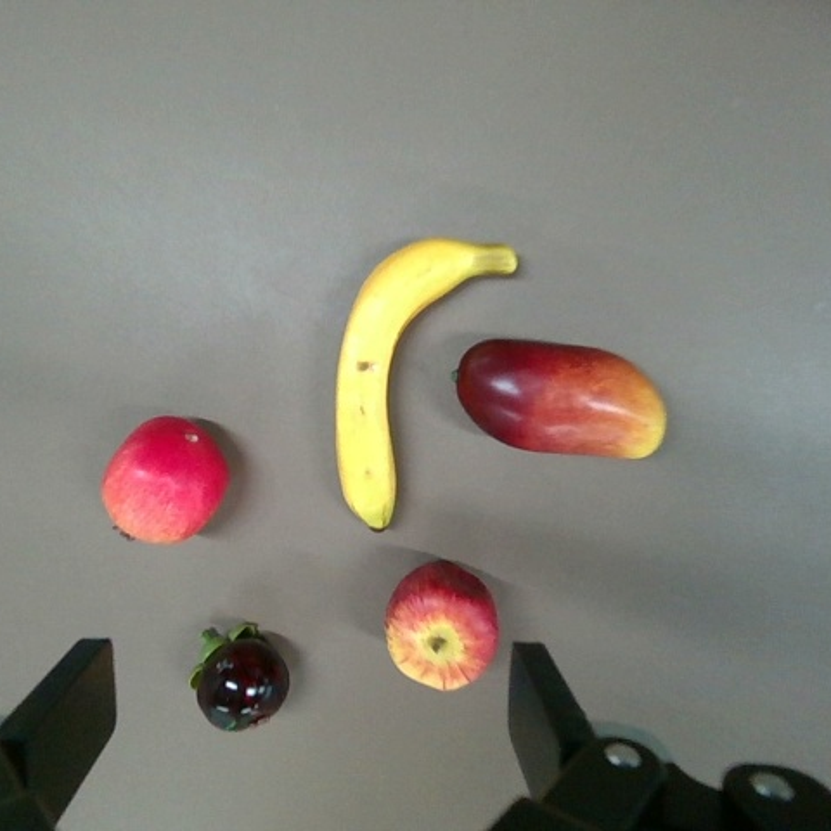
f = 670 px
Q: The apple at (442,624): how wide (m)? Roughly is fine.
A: 0.07 m
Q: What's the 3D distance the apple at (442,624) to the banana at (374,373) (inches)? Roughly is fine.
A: 6 in
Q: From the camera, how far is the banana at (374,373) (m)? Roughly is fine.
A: 0.40 m
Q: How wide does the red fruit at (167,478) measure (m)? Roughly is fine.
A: 0.08 m
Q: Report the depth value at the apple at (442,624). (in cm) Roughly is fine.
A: 39 cm
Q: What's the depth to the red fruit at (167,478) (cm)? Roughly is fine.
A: 41 cm
